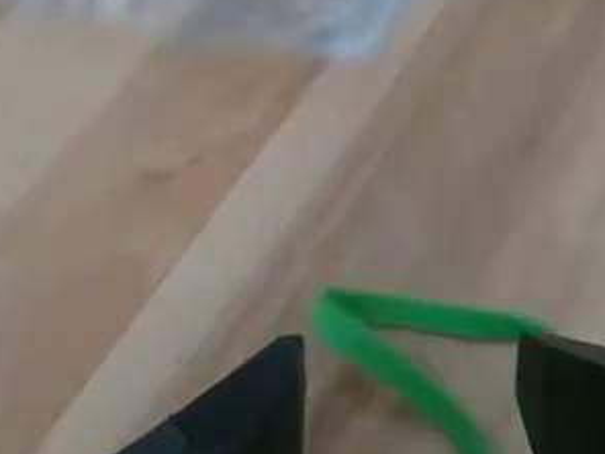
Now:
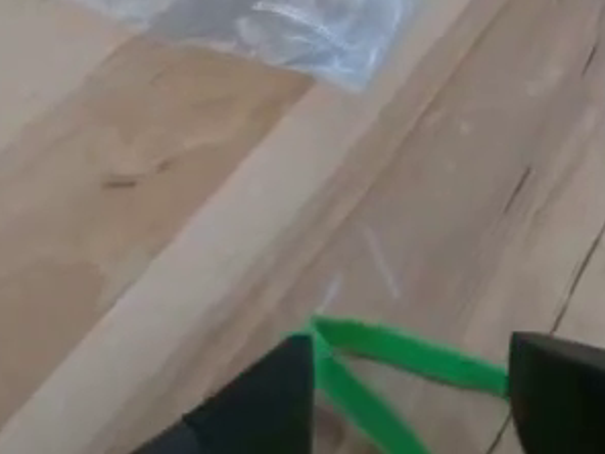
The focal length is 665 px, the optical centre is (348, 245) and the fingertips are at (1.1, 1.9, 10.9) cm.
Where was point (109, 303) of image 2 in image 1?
[155, 284]
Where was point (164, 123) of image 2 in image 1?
[192, 118]
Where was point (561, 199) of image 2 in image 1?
[577, 140]
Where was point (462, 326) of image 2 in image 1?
[486, 276]
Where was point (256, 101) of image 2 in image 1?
[275, 87]
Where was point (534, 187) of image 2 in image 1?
[549, 131]
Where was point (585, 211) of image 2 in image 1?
[603, 145]
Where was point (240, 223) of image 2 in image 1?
[268, 200]
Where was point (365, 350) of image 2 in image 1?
[385, 320]
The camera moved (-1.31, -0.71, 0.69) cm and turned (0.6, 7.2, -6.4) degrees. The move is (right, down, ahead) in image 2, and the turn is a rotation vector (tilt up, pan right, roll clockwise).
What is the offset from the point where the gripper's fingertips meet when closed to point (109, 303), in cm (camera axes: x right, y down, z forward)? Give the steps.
Match in image 1: (155, 284)
Lens distortion: small
Corrected for the turn = (155, 284) rotated by (-0.6, -7.2, 6.4) degrees = (57, 265)
Shift in x = 57 - 109 = -52 px
Pixels from centre = 57 - 348 = -291 px
Depth = (focal length × move right - pixels from centre × move ahead) / shift = (665 × (-1.31) - (-291) × 0.69) / (-52) = (-871.15 - (-200.79)) / (-52) = -670.36 / (-52) = 12.9 cm
Right of the camera = (x - centre x) × depth / focal length = (109 - 348) × 12.9 / 665 = -4.6 cm
Down from the camera = (y - centre y) × depth / focal length = (303 - 245) × 12.9 / 665 = 1.1 cm
From the fingertips = (right, down, depth) - fingertips = (-4.6, 1.1, 12.9) - (1.1, 1.9, 10.9) = (-5.7, -0.8, 2.0) cm
Is that point where the fingertips would close? no
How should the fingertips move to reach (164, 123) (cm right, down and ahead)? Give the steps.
Match in image 1: (192, 118)
Lens distortion: small
Corrected for the turn = (192, 118) rotated by (-0.6, -7.2, 6.4) degrees = (117, 99)
Shift in x = 117 - 164 = -47 px
Pixels from centre = 117 - 348 = -231 px
Depth = (focal length × move right - pixels from centre × move ahead) / shift = (665 × (-1.31) - (-231) × 0.69) / (-47) = (-871.15 - (-159.39)) / (-47) = -711.76 / (-47) = 15.1 cm
Right of the camera = (x - centre x) × depth / focal length = (164 - 348) × 15.1 / 665 = -4.2 cm
Down from the camera = (y - centre y) × depth / focal length = (123 - 245) × 15.1 / 665 = -2.8 cm
From the fingertips = (right, down, depth) - fingertips = (-4.2, -2.8, 15.1) - (1.1, 1.9, 10.9) = (-5.3, -4.7, 4.2) cm
Is that point where the fingertips would close? no
